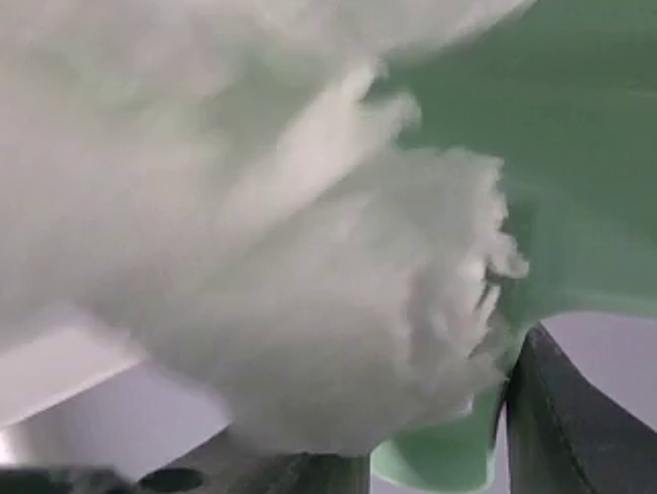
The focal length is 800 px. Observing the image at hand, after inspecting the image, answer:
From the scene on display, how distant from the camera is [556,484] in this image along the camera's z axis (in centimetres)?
7.5

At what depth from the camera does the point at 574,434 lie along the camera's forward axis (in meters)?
0.085

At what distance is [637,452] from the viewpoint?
79 mm

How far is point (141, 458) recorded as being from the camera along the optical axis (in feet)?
1.452
